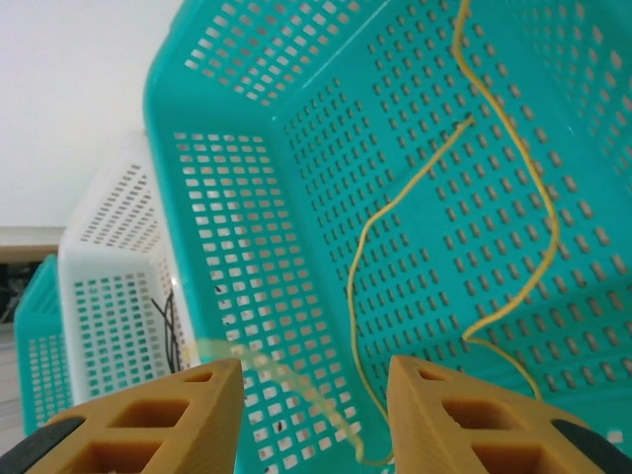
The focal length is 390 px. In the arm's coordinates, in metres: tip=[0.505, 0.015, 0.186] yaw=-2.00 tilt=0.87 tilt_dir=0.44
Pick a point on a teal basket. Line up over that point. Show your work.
Teal basket: at (294, 113)
Going straight down, the gripper lands at: (515, 306)
Offset right in the image ≈ -0.171 m
Offset up in the image ≈ 0.150 m
Image right, in the arm's axes = (cos(yaw), sin(yaw)) = (cos(-2.00), sin(-2.00)) = (-0.416, -0.909)
Image up, in the arm's axes = (-sin(yaw), cos(yaw)) = (0.909, -0.416)
Move = offset right * image right + offset up * image up = -0.171 * (-0.416, -0.909) + 0.150 * (0.909, -0.416) = (0.207, 0.093) m
New position = tip + move = (0.505, 0.015) + (0.207, 0.093) = (0.712, 0.108) m
Length of the move = sqrt(0.207^2 + 0.093^2) = 0.227 m
Already lined up (within 0.02 m)? 0.227 >= 0.02, so no
